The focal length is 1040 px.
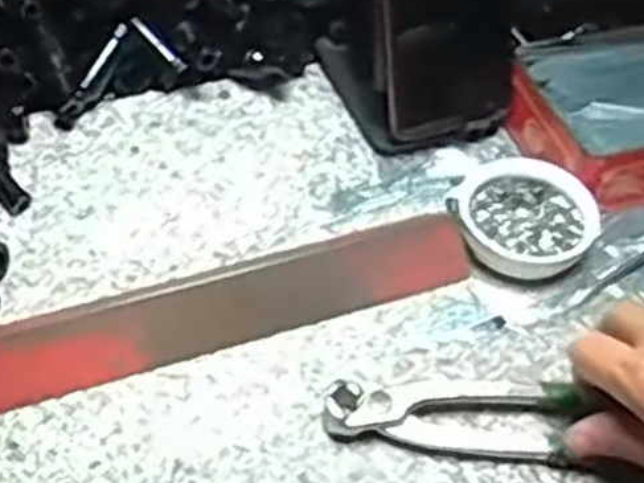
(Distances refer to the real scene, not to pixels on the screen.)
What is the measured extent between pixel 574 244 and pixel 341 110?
0.560 ft

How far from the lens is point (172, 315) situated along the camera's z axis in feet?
1.666

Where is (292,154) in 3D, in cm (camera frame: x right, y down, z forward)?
(-1.8, -5.2, 62.5)

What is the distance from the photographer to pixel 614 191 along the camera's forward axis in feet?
2.038

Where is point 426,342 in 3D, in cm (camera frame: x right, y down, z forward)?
(5.4, 5.2, 53.7)

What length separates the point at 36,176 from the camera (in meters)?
0.591

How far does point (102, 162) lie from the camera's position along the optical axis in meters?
0.605

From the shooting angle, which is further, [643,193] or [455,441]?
[643,193]

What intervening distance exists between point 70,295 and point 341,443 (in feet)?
0.532

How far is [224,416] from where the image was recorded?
49.4cm

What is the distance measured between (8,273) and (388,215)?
0.700 feet

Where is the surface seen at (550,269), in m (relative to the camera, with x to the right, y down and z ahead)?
(0.124, 0.015, 0.569)

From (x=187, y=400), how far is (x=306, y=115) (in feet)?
0.731

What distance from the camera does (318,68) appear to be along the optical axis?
67.3cm

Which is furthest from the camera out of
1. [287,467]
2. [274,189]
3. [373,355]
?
[274,189]

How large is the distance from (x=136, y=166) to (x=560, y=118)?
24.6 centimetres

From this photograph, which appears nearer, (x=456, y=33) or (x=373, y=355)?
(x=373, y=355)

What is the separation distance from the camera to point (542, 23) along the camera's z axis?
677 mm

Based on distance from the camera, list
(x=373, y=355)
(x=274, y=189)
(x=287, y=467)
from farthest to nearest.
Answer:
(x=274, y=189) > (x=373, y=355) > (x=287, y=467)

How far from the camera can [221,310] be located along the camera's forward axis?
0.520 m

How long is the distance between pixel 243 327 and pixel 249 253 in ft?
0.184

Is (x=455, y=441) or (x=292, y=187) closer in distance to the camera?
(x=455, y=441)

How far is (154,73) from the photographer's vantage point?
0.648 meters
